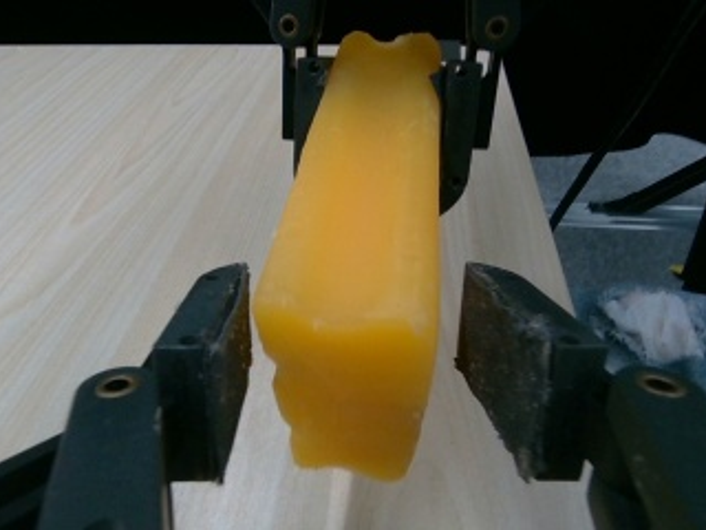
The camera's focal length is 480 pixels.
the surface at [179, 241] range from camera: 0.25 m
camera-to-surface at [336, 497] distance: 0.16 m
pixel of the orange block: [358, 255]
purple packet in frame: no
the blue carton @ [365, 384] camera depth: no blue carton in view
